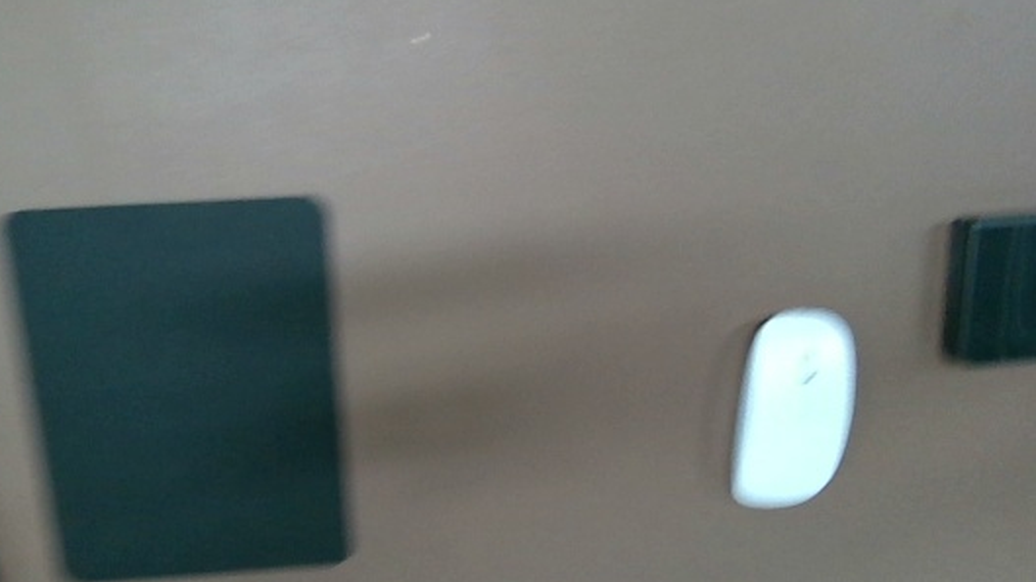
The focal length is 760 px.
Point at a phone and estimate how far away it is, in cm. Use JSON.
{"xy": [991, 287], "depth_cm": 41.9}
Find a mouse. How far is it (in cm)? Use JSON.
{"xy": [798, 406], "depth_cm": 42.0}
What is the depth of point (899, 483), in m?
0.455
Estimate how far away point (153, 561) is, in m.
0.423
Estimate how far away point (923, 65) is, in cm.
39.9
